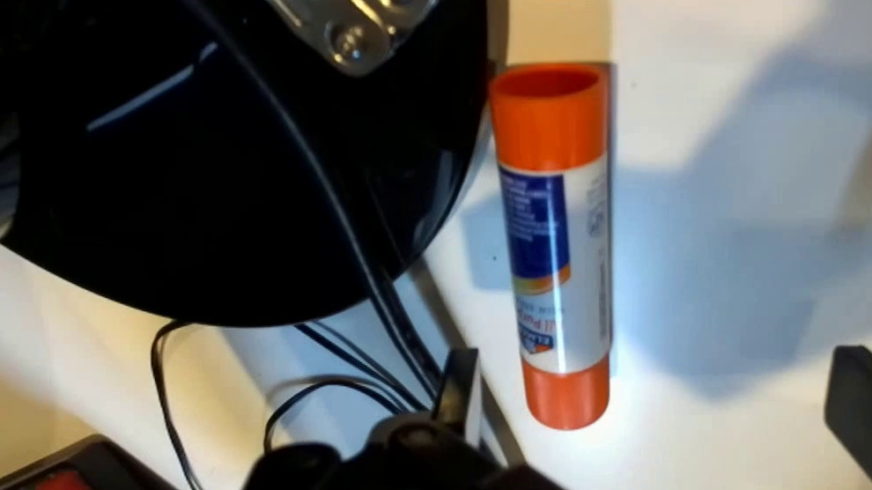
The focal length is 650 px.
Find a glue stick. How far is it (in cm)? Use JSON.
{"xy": [550, 102], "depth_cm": 13.5}
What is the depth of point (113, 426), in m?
0.264
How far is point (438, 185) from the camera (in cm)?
16.3
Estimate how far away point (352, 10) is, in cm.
11.9
